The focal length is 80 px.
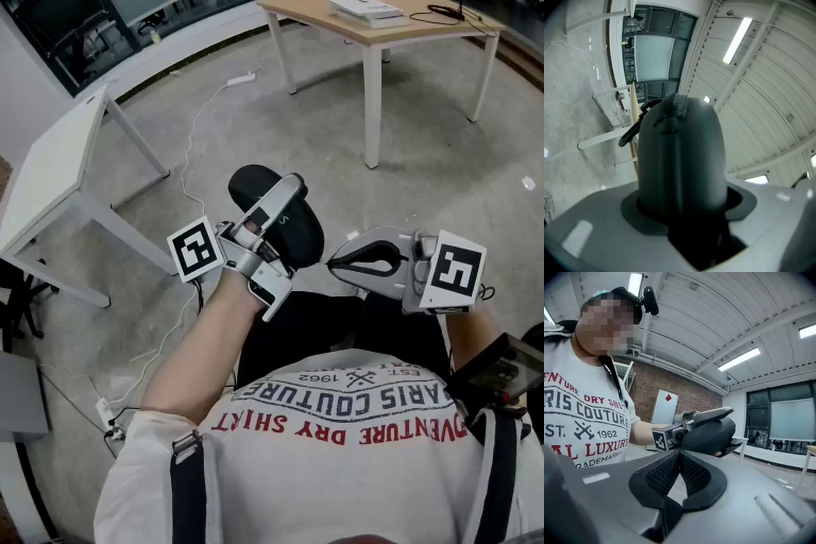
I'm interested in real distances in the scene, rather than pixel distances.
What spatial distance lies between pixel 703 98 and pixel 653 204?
308.1 centimetres

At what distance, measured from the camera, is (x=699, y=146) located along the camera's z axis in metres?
0.058

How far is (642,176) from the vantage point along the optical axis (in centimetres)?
6.2

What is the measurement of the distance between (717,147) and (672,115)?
0.046 metres

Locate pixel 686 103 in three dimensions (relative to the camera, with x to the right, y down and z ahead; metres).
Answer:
(0.005, -0.029, 0.068)

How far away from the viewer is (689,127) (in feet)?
0.198

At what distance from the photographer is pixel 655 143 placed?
6.1cm

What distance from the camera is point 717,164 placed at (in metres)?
0.059

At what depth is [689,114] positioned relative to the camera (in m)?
0.064

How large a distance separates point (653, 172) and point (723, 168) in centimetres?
5.9

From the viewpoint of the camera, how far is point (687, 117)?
0.207 feet

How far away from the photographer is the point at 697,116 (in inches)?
2.53

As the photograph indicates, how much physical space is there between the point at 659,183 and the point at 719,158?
5.2 cm

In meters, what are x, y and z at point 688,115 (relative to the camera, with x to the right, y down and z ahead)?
(0.007, -0.017, 0.064)

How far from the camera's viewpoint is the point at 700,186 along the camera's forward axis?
0.168 feet

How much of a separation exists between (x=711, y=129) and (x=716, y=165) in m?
0.030

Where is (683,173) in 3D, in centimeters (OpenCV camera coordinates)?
(0.2, 2.6, 5.3)

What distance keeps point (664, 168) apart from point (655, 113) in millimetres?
46
